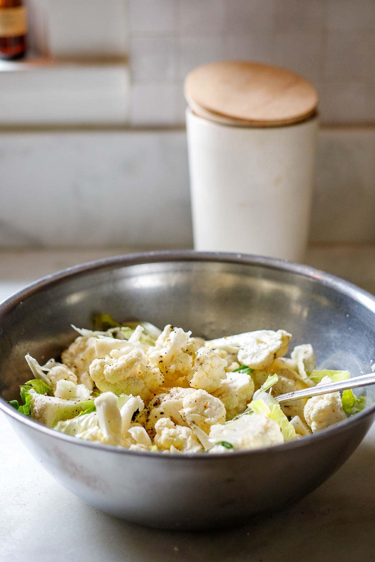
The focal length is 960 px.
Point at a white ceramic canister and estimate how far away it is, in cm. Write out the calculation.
Position in the image: (251, 185)
Endpoints: (222, 114), (276, 257)
Apparent size = √((276 − 222)² + (257 − 114)²) = 153 px
Actual size ≈ 14.4 cm
Distance = focal length × actual size / apparent size = 960 × 14.4 / 153 = 90.4 cm
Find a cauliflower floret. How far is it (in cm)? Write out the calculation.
Position in the image: (254, 347)
Endpoints: (207, 347), (287, 347)
Apparent size = 287 − 207 = 80 px
Actual size ≈ 6.0 cm
Distance = focal length × actual size / apparent size = 960 × 6.0 / 80 = 72.0 cm
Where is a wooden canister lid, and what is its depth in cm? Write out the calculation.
Position in the image: (250, 93)
Endpoints: (185, 86), (316, 101)
Apparent size = √((316 − 185)² + (101 − 86)²) = 132 px
Actual size ≈ 12.2 cm
Distance = focal length × actual size / apparent size = 960 × 12.2 / 132 = 88.7 cm
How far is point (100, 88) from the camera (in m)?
1.00
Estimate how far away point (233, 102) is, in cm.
87.6
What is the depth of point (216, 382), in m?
0.67
